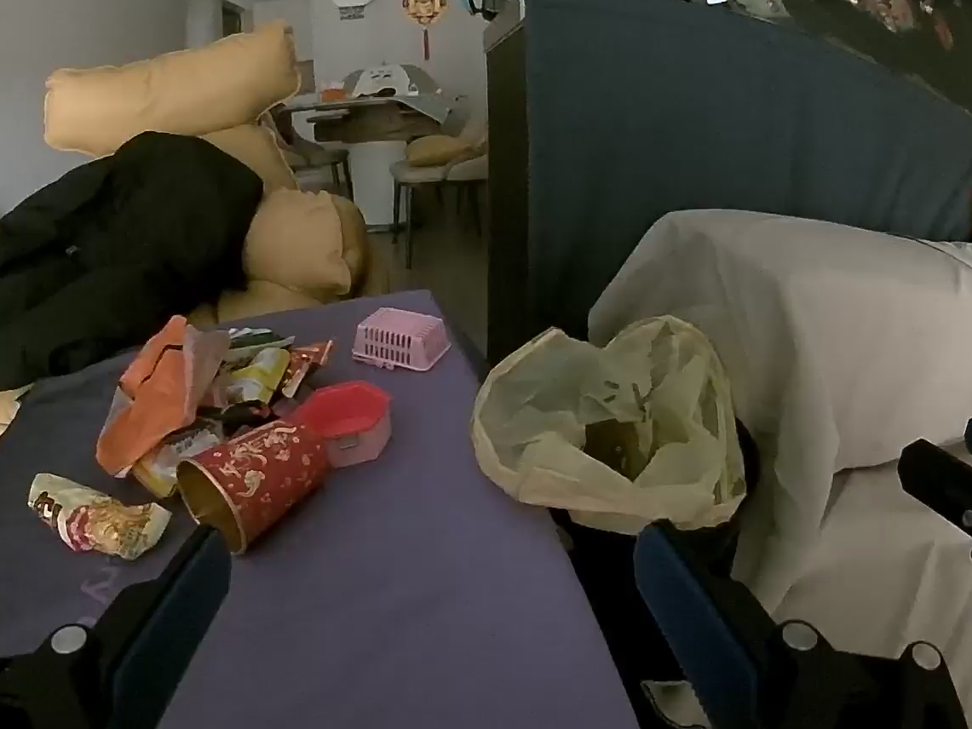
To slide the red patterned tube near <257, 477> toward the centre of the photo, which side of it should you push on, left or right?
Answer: left
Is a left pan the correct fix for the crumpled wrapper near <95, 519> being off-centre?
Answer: yes
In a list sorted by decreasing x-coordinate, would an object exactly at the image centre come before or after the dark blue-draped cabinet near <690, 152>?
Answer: after
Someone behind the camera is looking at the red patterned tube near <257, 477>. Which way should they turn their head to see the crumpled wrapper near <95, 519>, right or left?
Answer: left
